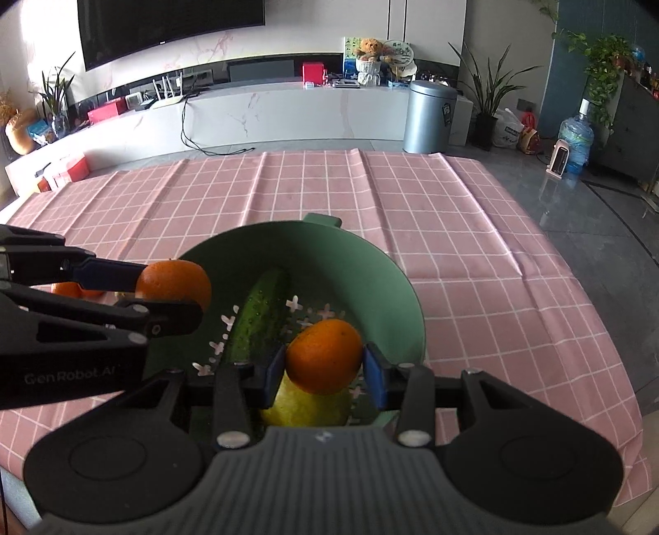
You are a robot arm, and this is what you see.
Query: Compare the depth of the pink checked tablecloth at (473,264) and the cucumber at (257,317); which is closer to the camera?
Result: The cucumber.
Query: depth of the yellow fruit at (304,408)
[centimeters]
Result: About 17.2 centimeters.
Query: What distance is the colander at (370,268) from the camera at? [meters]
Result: About 0.242 meters.
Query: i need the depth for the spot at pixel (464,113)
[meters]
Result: About 1.492 meters.
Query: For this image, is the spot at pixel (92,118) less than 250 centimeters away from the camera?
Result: Yes.
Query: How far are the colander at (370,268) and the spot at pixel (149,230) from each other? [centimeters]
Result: About 32.8 centimeters.
